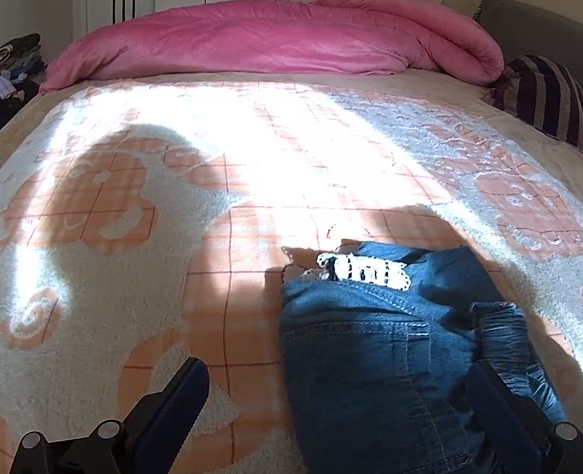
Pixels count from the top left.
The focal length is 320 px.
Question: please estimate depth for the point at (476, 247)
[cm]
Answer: 29.5

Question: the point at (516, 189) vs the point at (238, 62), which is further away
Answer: point at (238, 62)

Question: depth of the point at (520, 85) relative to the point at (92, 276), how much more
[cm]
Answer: 58.5

